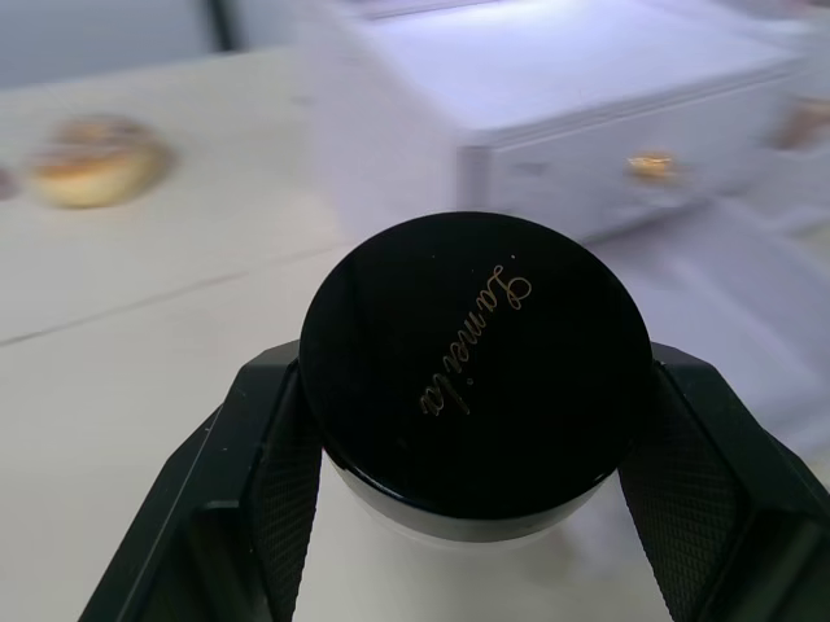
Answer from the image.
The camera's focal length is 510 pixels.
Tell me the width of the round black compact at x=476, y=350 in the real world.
Approximately 5.0 centimetres.
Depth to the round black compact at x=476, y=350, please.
Around 7.5 centimetres.
